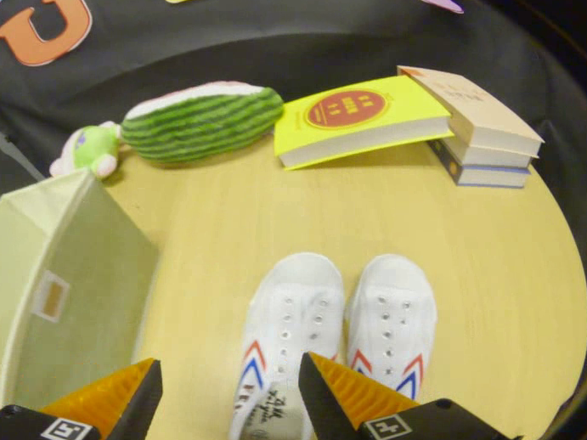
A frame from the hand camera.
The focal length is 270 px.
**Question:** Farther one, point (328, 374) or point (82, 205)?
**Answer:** Point (82, 205)

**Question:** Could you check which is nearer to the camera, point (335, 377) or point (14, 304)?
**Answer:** Point (335, 377)

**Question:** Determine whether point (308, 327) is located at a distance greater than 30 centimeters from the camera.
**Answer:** No

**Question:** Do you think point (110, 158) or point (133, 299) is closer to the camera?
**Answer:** Point (133, 299)

